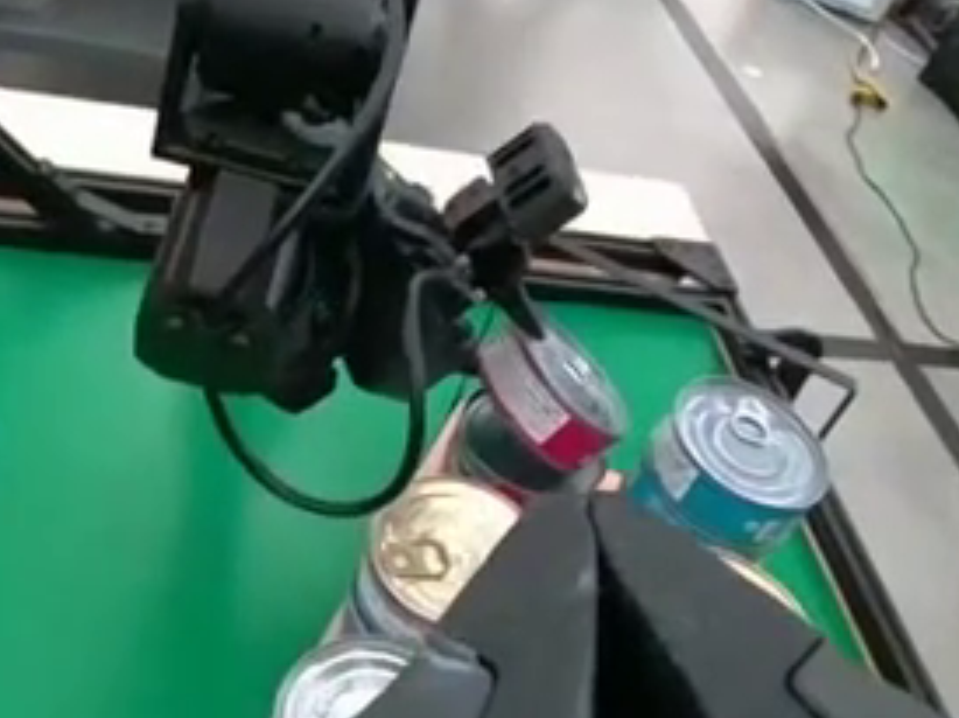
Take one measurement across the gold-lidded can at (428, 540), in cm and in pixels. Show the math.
Physical size: about 8.7 cm
Endpoints: (358, 632), (471, 485)
Size in the image = sqrt((471 - 358)^2 + (632 - 485)^2) = 185 px
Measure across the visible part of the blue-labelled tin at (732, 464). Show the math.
Physical size: about 8.4 cm
Endpoints: (661, 424), (807, 506)
Size in the image = sqrt((807 - 661)^2 + (506 - 424)^2) = 167 px
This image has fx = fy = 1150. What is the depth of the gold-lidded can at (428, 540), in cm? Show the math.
Depth = focal length * physical size / size in the image = 1150 * 8.7 / 185 = 54.1 cm
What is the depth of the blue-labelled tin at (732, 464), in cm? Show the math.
Depth = focal length * physical size / size in the image = 1150 * 8.4 / 167 = 57.8 cm
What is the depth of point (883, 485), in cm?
251.1
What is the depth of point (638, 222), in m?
1.079
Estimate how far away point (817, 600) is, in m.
0.777
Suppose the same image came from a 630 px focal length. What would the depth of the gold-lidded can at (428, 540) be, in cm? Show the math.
Depth = focal length * physical size / size in the image = 630 * 8.7 / 185 = 29.6 cm
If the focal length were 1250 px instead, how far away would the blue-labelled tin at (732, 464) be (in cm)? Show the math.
Depth = focal length * physical size / size in the image = 1250 * 8.4 / 167 = 62.9 cm
